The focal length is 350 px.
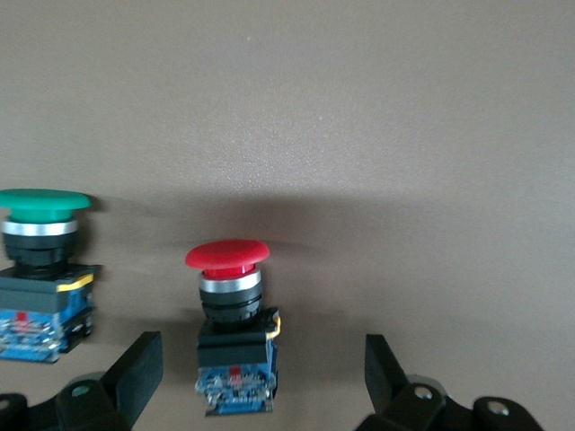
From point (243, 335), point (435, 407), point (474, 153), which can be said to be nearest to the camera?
point (435, 407)

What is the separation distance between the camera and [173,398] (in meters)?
0.19

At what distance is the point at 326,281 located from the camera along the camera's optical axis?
18.4 centimetres

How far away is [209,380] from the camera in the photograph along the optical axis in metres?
0.16

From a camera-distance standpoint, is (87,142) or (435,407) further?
(87,142)

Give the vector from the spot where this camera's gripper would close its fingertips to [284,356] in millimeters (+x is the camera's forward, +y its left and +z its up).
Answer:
(24, -8, -16)

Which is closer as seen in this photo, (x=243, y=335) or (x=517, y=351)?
(x=243, y=335)

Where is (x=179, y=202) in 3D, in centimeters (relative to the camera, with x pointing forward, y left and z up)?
(18.0, 5.7, 0.7)

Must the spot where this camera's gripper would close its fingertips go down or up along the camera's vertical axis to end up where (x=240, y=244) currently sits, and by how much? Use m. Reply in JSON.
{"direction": "up", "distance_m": 0.047}

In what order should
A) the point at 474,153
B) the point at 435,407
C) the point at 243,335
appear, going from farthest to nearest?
the point at 474,153 > the point at 243,335 > the point at 435,407

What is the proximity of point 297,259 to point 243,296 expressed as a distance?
0.04 metres

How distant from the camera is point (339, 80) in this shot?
0.575 ft

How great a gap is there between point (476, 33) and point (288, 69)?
3.80 inches

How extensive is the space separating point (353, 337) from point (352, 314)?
1.3 centimetres

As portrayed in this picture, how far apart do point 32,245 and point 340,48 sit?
171mm

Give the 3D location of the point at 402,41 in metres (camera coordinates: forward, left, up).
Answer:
(0.174, -0.057, 0.088)

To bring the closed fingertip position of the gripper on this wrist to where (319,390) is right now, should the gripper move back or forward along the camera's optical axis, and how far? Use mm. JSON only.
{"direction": "forward", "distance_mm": 25}

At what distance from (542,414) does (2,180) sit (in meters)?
0.32

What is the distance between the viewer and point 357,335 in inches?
7.34

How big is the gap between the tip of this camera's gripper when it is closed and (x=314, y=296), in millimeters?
36

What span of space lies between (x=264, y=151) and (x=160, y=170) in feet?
0.18

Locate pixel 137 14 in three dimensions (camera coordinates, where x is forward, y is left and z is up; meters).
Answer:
(0.173, 0.077, 0.101)

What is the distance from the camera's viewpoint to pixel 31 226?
14.9 cm

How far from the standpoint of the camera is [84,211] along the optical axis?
0.591 ft

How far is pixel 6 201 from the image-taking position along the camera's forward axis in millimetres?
144

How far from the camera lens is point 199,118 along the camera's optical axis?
0.18m
